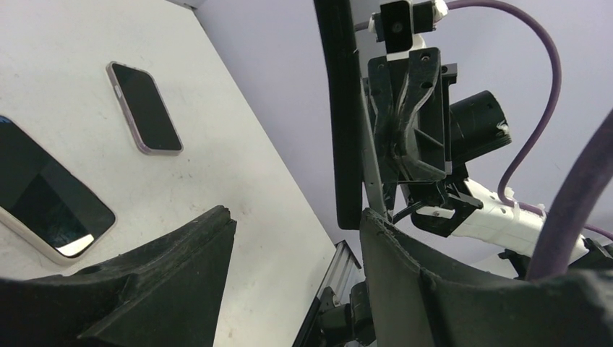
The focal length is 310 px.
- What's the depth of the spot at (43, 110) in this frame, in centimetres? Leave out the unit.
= 33.9
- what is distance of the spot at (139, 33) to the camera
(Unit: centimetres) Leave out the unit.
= 55.0
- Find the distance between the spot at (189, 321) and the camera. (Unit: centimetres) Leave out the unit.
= 9.5
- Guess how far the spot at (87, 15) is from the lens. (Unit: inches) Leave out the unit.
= 18.2
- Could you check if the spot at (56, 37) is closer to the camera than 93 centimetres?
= Yes.
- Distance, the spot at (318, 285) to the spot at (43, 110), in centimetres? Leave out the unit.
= 53.3
